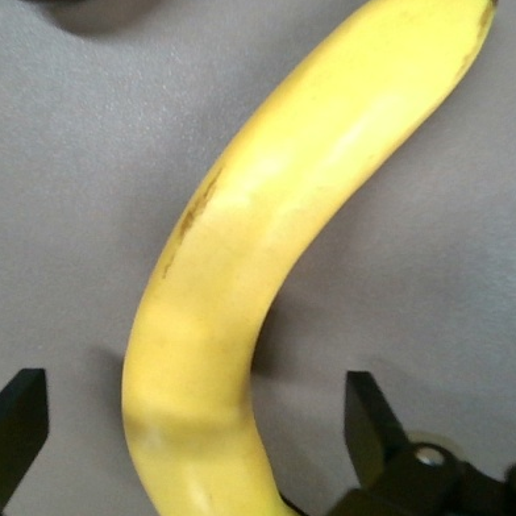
Measured sideways from the fingers, the position of the banana at (369, 86) is 5 centimetres right.
Aligning the fingers with the banana at (369, 86), as seen in the wrist camera, takes a vertical move of 10 centimetres up.
In camera coordinates, the banana at (369, 86) has a depth of 13 centimetres.
